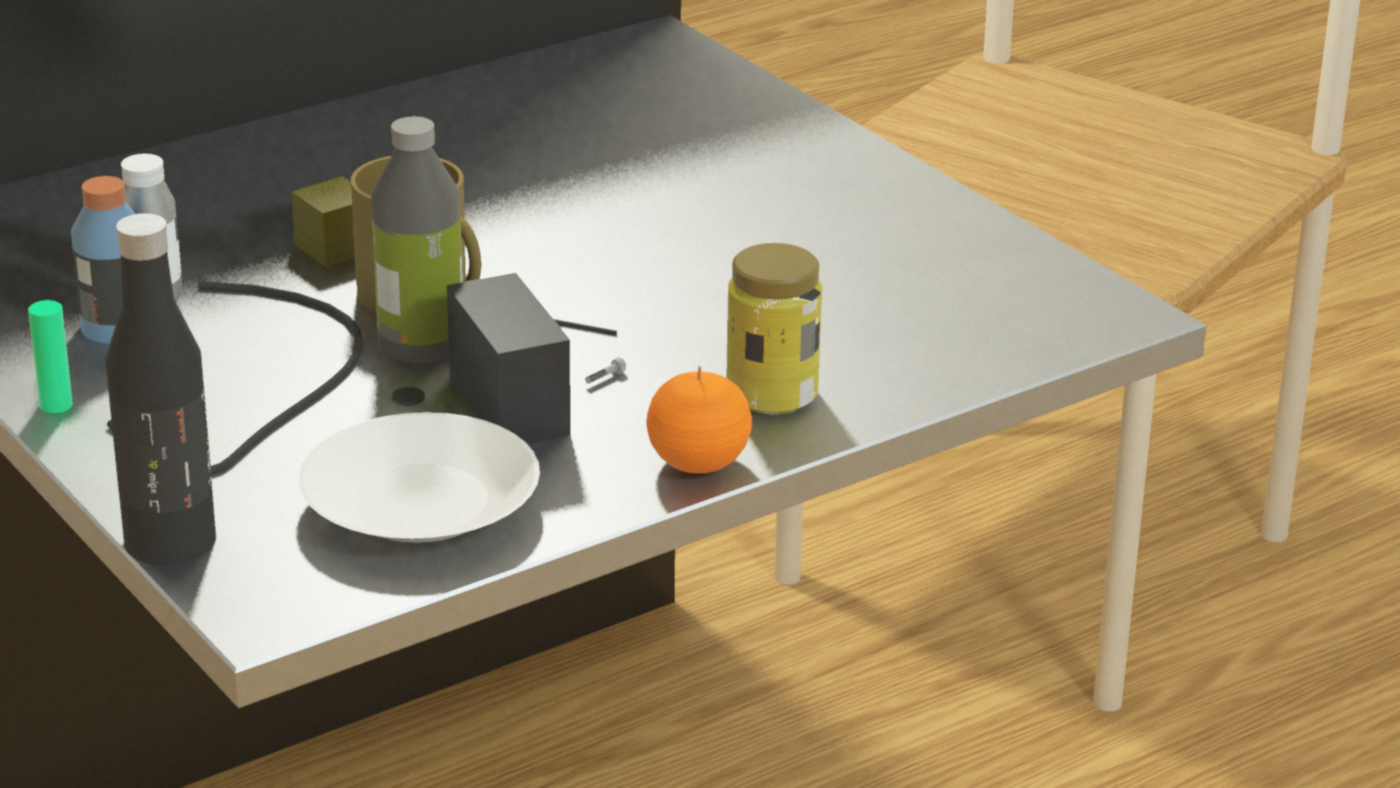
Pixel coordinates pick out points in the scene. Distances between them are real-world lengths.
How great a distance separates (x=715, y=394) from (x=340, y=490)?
10.21 inches

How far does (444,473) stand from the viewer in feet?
6.499

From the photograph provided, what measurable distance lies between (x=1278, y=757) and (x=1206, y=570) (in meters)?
0.327

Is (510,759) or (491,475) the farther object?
(510,759)

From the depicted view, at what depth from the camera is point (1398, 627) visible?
3.005 meters

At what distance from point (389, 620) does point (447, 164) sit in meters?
0.472

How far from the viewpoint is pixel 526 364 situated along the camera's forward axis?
6.537ft

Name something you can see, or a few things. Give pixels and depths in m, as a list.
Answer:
- bottle [158,408]: 1.828 m

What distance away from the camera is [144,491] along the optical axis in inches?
73.18

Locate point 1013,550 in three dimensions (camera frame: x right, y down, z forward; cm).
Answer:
(33.6, 16.8, 312.2)

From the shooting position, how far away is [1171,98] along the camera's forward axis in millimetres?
4151

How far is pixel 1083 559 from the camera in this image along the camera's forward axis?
122.38 inches

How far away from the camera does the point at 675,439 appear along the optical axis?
77.07 inches

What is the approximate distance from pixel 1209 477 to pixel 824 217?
106.1 cm

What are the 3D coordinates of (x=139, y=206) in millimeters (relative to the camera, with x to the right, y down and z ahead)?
(-413, -138, 2152)

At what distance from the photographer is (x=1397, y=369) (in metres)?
3.477

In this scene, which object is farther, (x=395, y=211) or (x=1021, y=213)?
(x=1021, y=213)
